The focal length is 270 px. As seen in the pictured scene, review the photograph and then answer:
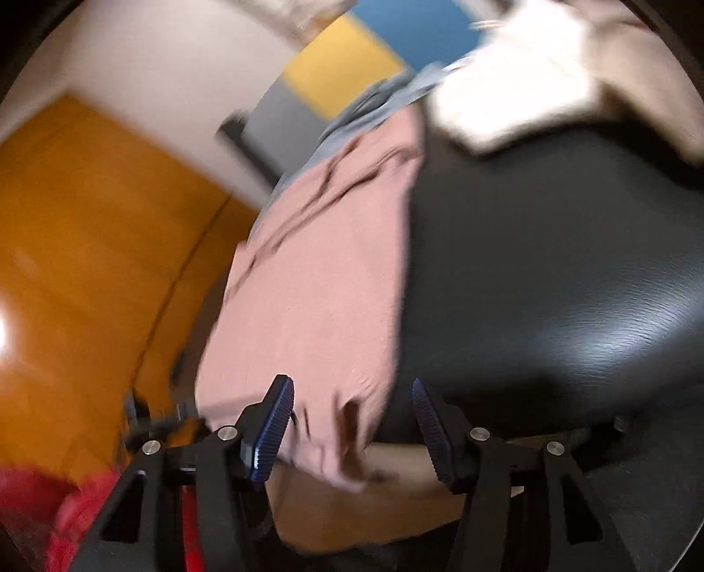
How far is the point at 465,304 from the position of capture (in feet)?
0.501

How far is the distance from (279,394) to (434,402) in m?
0.058

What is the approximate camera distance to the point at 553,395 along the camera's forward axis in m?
0.092

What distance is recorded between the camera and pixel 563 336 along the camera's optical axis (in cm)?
9.8

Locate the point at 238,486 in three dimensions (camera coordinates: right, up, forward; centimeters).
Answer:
(-3.3, -5.2, 6.1)

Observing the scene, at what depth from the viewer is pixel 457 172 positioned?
0.213 meters

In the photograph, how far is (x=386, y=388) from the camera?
0.151 meters

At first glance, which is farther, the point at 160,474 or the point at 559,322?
the point at 559,322

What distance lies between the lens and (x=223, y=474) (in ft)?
0.189

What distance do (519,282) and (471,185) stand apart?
108 millimetres

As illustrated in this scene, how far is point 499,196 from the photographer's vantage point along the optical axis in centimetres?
16.6

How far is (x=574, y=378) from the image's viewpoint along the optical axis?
0.087m

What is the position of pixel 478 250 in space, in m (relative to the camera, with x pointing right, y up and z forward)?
(0.084, 0.038, 0.163)

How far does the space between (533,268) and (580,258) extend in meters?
0.030

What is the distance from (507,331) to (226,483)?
0.139m

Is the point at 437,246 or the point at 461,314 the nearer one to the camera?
the point at 461,314

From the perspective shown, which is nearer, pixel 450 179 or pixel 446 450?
pixel 446 450
